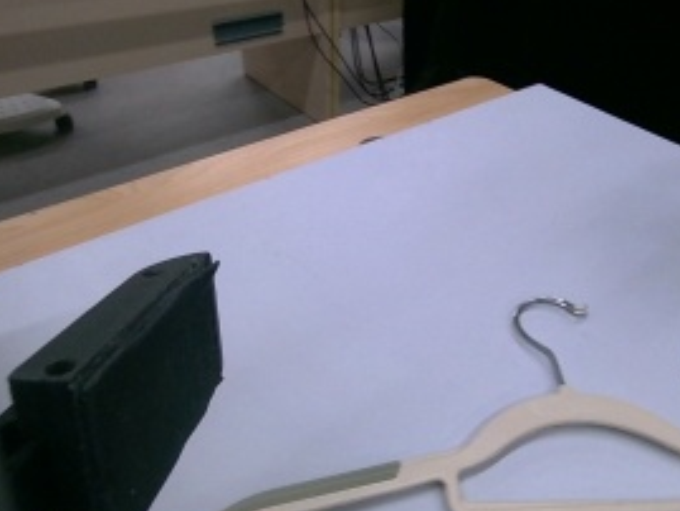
Work out how far the spot at <254, 61> is from the camera's viewpoint. (Unit: centimetres)
211.1 cm.
Work out how far the spot at <653, 426> is from the camera's viewpoint. (Unit: centimetres)
29.5 cm.
Work out how far the spot at <635, 294> is from the camera's viewpoint. (Unit: centimetres)
38.2 cm.
